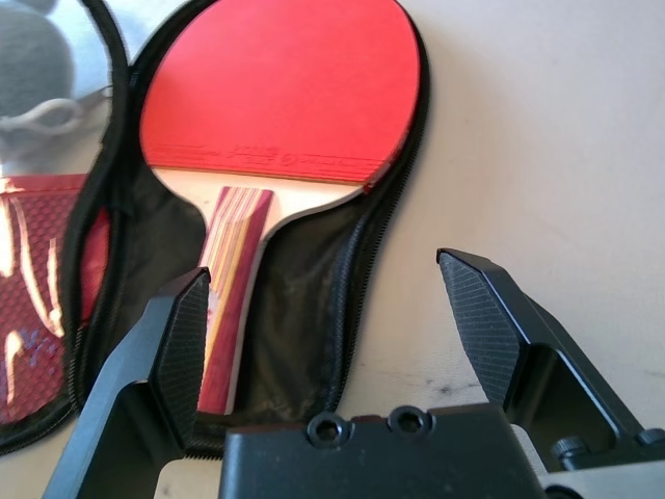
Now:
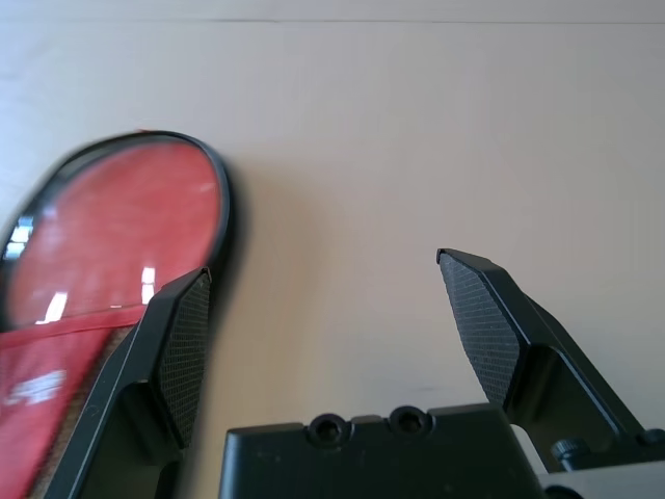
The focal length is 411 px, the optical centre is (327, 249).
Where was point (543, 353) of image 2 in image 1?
on the gripper
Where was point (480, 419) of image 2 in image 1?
on the gripper
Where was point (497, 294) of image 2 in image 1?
on the gripper
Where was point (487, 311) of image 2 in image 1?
on the gripper
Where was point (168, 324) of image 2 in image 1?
on the gripper
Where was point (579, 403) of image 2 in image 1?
on the gripper
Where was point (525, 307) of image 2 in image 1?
on the gripper
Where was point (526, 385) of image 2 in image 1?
on the gripper
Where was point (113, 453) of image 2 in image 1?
on the gripper
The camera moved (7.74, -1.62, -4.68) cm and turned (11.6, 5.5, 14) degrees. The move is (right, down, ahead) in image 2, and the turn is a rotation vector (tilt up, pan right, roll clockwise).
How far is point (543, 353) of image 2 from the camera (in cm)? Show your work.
In image 1: it moves with the camera, so can't triangulate
Depth by eye ~ 8.1 cm
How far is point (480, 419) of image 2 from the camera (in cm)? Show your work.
In image 1: it moves with the camera, so can't triangulate
Depth by eye ~ 6.3 cm
